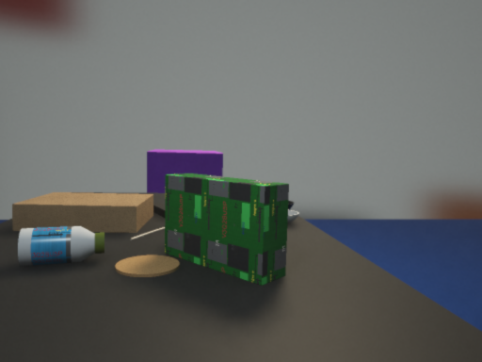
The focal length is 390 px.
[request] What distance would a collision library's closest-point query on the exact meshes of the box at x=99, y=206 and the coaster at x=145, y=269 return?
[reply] 167 mm.
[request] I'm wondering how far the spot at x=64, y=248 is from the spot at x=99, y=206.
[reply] 213 mm.
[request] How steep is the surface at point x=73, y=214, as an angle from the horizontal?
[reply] 90 degrees.
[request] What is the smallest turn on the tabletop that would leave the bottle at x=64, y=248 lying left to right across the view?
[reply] 19 degrees.
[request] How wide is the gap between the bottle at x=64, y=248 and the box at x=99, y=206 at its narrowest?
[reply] 157 mm.
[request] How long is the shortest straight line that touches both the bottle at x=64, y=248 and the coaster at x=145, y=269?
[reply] 27 mm.
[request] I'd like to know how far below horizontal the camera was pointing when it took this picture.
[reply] 5 degrees.
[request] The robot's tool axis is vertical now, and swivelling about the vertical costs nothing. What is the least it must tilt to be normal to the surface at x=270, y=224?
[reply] 90 degrees.
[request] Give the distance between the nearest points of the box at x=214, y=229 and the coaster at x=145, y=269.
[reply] 13 mm.
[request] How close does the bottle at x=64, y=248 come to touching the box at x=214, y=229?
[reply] 89 mm.
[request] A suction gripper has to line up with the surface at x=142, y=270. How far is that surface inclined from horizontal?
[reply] 1 degree.
